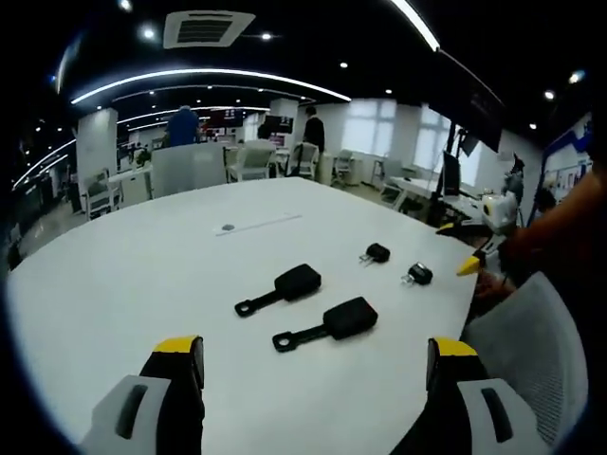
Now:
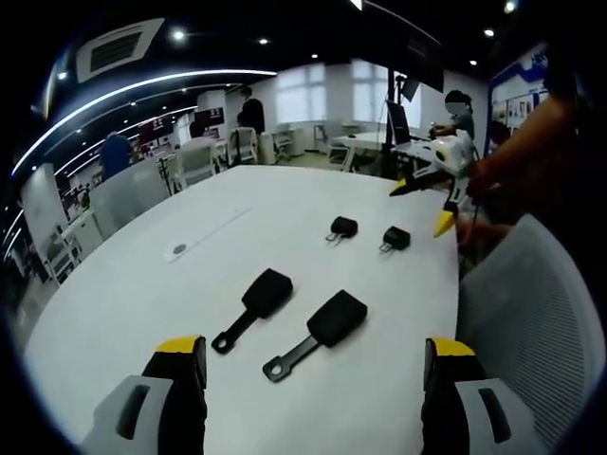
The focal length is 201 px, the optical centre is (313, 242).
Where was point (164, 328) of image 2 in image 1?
[194, 282]
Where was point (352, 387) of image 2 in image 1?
[344, 377]
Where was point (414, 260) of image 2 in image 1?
[431, 295]
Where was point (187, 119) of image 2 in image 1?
[256, 119]
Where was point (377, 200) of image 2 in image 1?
[414, 240]
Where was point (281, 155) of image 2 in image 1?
[337, 180]
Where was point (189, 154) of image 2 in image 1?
[251, 152]
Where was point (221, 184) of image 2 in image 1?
[277, 187]
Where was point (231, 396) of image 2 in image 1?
[235, 352]
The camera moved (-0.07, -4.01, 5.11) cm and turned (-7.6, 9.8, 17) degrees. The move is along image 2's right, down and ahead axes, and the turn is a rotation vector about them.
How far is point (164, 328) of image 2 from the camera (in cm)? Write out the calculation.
Same point in image 1: (194, 282)
Lens distortion: too large to triangulate
Estimated depth ≈ 24.9 cm
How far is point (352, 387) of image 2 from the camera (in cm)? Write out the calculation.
Same point in image 1: (344, 377)
Lens distortion: too large to triangulate
Estimated depth ≈ 18.6 cm
